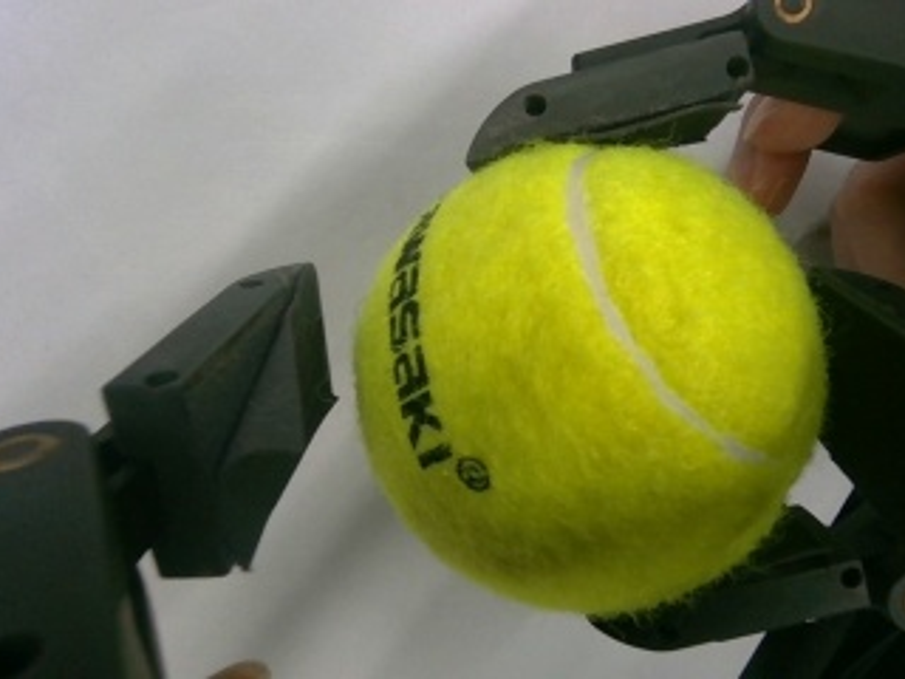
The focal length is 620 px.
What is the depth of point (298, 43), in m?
0.15
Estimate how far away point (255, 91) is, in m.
0.14
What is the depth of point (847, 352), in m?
0.09
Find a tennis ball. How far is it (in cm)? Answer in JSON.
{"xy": [592, 377], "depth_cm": 6.5}
